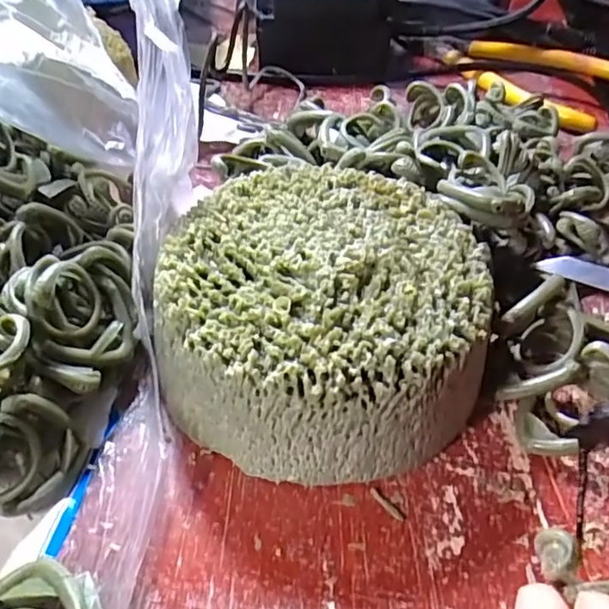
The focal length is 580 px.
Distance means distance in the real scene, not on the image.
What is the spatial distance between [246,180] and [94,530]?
11.9cm

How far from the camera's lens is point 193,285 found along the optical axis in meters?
0.16

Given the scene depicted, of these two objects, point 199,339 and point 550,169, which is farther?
point 550,169

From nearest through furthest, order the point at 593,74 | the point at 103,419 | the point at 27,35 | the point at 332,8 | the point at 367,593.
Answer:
the point at 367,593 → the point at 103,419 → the point at 27,35 → the point at 332,8 → the point at 593,74

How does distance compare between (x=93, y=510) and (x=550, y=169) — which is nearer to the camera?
(x=93, y=510)

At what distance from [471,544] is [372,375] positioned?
57 millimetres

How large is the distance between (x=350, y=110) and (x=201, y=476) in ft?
0.75

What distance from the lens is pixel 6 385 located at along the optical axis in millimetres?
159

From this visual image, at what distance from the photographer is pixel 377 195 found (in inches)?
7.70

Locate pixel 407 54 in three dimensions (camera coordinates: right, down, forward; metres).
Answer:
(0.067, -0.163, 0.376)

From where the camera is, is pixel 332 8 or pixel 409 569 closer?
pixel 409 569

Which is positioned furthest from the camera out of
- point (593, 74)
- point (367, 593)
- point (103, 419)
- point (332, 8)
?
point (593, 74)

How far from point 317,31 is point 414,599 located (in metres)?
0.30

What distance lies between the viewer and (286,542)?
157 millimetres

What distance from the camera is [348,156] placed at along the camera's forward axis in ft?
0.71

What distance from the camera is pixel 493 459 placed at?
0.18 metres

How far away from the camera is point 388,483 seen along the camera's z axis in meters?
0.17

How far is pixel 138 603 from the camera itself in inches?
5.76

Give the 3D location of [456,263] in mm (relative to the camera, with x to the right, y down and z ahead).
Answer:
(47, -13, 176)

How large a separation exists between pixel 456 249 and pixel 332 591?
0.350ft

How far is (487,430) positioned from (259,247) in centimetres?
9.3

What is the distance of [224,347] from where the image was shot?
152 millimetres

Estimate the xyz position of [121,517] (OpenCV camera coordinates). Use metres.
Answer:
(-0.050, 0.059, 0.160)
